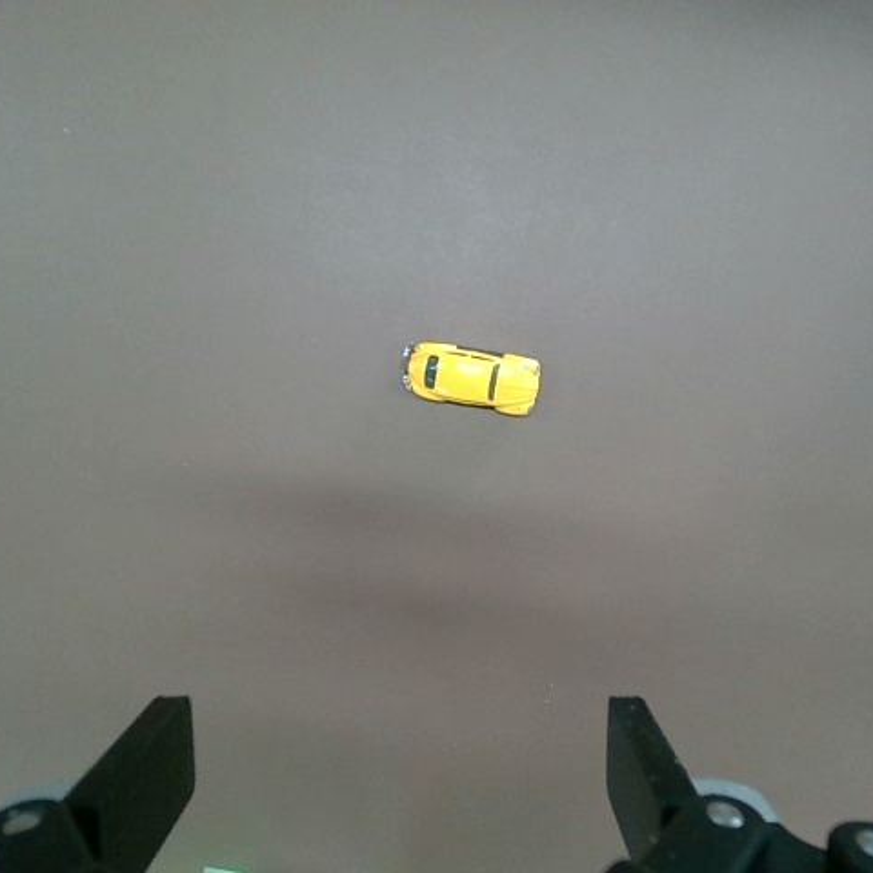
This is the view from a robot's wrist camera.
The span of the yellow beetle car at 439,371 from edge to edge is 45 mm.
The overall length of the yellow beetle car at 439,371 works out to 112 mm.
